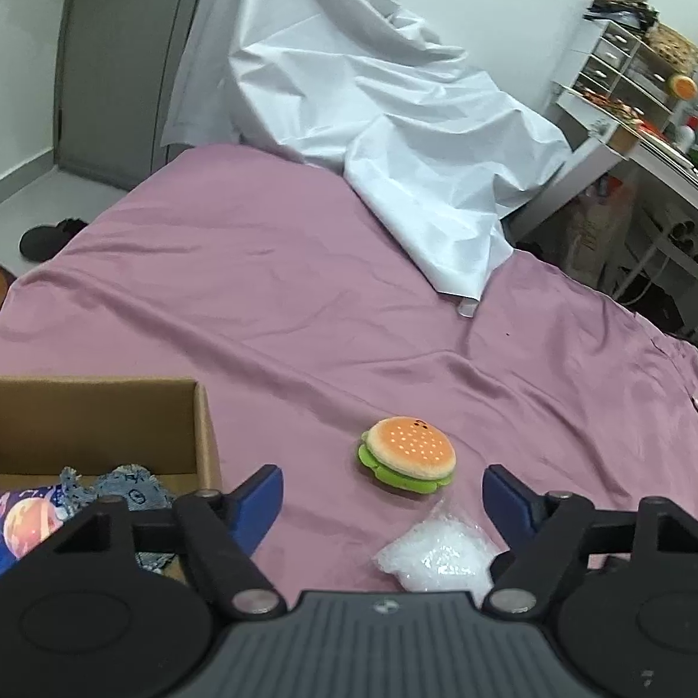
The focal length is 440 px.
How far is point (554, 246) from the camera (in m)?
0.91
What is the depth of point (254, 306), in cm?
34.4
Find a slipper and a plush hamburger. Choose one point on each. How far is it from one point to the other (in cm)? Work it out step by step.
Slipper: at (39, 244), depth ≈ 80.4 cm
Plush hamburger: at (407, 454), depth ≈ 27.1 cm
Gap across the image ≈ 93.6 cm
Depth gap = 80.4 − 27.1 = 53.3 cm
Total distance = √(gap across the image² + depth gap²) = √(93.6² + 53.3²) = 107.7 cm
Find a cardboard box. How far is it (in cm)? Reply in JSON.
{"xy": [42, 427], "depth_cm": 16.8}
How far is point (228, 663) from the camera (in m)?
0.04
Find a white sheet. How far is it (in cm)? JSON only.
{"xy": [312, 68], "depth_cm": 52.5}
